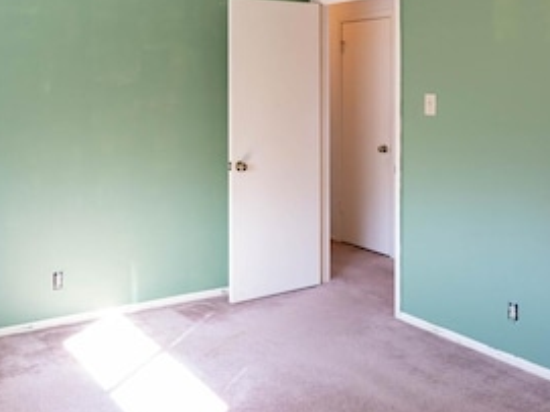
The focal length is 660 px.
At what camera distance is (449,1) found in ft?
12.5

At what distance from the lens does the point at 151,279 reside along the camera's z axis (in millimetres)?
4390

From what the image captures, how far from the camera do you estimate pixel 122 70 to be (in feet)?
13.4

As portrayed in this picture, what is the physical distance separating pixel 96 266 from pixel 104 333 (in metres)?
0.44

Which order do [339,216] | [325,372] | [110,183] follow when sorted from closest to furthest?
[325,372], [110,183], [339,216]

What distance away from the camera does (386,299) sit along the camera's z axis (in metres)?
4.75

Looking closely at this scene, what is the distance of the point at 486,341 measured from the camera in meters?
3.86

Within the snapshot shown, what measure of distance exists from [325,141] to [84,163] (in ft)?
5.95

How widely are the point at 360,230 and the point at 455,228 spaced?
236cm

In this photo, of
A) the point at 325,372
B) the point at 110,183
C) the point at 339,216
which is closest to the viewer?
the point at 325,372

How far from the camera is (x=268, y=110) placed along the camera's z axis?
459cm

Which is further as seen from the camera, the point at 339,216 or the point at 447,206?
the point at 339,216

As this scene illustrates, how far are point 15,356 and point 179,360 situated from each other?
35.2 inches

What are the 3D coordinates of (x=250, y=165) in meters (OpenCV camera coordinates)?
(-0.18, -0.29, 4.55)

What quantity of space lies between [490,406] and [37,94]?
9.51 ft

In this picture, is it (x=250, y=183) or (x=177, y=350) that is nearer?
(x=177, y=350)

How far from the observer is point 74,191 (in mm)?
3989

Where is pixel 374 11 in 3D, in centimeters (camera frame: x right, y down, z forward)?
(89, -177, 592)

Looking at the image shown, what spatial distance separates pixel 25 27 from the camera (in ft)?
12.1

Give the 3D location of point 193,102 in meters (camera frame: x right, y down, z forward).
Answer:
(-0.56, -0.71, 4.44)

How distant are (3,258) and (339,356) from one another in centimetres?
199

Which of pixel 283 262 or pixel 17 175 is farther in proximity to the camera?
pixel 283 262

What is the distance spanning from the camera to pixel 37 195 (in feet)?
12.6
